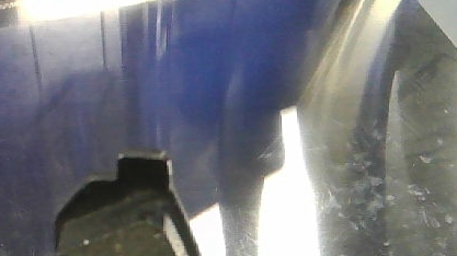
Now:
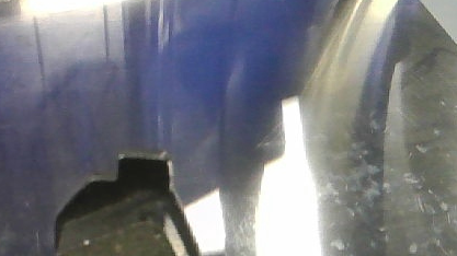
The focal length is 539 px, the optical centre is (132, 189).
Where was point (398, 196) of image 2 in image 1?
[402, 209]
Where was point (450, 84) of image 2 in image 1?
[453, 92]
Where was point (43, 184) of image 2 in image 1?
[39, 200]
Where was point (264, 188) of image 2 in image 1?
[264, 202]
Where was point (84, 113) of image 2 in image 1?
[81, 125]
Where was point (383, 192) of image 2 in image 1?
[386, 204]
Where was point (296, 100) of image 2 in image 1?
[295, 109]
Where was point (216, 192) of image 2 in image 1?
[216, 206]
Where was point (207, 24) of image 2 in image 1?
[206, 32]
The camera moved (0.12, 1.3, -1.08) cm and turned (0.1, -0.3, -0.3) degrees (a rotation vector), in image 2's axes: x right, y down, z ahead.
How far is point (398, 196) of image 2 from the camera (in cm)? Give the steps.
Match in image 1: (402, 209)
Lens distortion: small
Without the rotation = (402, 209) rotated by (-0.1, 0.3, 0.3) degrees = (405, 211)
Shift in y = 211 − 196 = 15 px
Pixels from centre = 211 − 189 = 22 px
Depth = (focal length × move down − pixels from centre × move ahead) / shift = (539 × 1.3 − 22 × (-1.08)) / 15 = (700.7 − (-23.76)) / 15 = 724.46 / 15 = 48.3 cm
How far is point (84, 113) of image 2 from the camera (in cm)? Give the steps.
Match in image 1: (81, 125)
Lens distortion: small
Without the rotation = (81, 125) rotated by (-0.1, 0.3, 0.3) degrees = (84, 126)
Shift in y = 126 − 113 = 13 px
Pixels from centre = 126 − 189 = -63 px
Depth = (focal length × move down − pixels from centre × move ahead) / shift = (539 × 1.3 − (-63) × (-1.08)) / 13 = (700.7 − 68.04) / 13 = 632.66 / 13 = 48.7 cm
